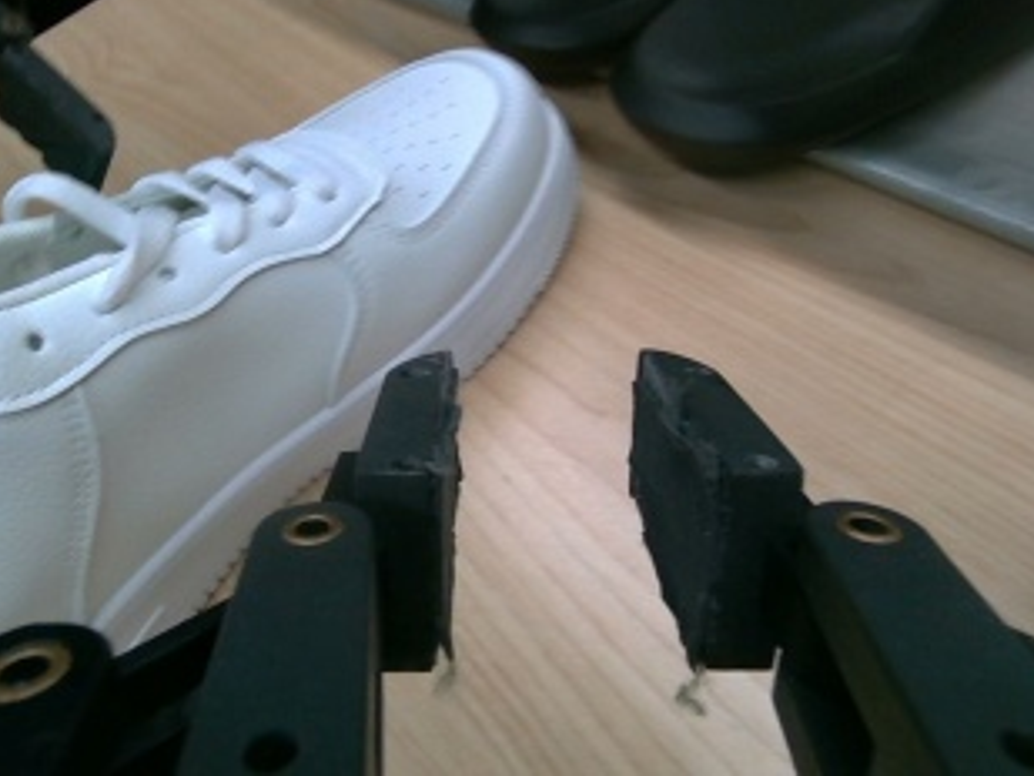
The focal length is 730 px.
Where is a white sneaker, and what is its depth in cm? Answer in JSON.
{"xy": [95, 403], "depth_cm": 15.0}
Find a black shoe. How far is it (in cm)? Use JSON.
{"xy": [781, 58], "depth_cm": 22.5}
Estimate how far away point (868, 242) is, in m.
0.23
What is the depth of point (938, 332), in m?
0.20
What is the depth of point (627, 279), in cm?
24.1
